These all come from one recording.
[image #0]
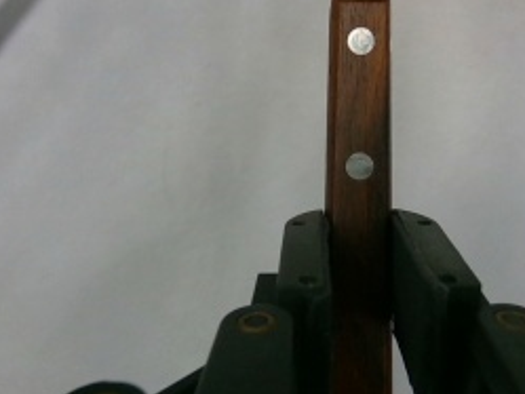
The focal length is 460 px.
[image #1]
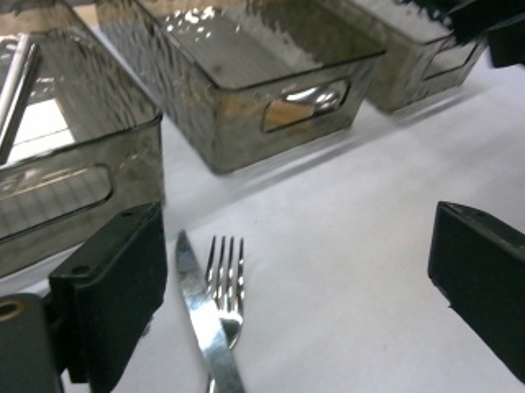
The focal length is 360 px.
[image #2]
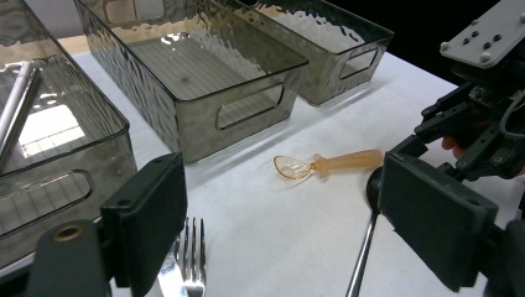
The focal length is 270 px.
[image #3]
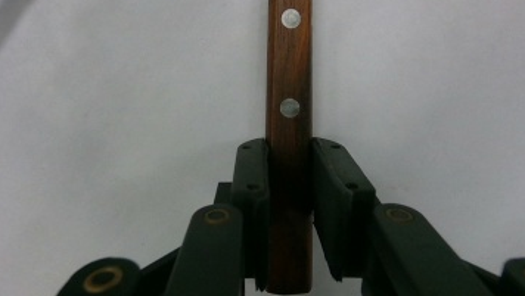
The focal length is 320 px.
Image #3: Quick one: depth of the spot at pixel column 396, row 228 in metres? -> 0.061
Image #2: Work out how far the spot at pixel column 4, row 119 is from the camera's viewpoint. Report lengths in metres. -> 0.253
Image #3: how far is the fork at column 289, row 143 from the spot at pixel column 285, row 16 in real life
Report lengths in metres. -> 0.036
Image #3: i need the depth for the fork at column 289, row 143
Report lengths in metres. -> 0.091
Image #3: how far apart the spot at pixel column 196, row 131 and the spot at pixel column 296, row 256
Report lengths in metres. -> 0.051
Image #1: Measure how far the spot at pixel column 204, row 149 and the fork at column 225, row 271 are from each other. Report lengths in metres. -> 0.096
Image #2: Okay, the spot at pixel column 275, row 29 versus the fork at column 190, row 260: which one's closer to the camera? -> fork at column 190, row 260
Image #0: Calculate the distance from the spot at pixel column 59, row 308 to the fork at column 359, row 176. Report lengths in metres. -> 0.108
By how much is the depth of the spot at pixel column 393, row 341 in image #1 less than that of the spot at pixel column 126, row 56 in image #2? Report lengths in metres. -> 0.047
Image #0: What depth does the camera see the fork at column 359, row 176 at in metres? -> 0.086
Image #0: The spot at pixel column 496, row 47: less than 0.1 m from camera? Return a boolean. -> false
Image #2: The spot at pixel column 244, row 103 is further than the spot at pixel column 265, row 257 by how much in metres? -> 0.125
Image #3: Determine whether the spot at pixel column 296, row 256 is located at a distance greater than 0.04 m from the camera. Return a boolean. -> true
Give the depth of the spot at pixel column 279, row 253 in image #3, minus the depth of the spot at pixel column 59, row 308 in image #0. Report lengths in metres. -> -0.057
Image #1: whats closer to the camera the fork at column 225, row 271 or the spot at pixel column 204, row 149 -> fork at column 225, row 271
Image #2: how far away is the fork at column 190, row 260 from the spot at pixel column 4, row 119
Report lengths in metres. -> 0.229
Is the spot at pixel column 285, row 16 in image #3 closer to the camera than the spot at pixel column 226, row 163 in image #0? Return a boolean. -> true
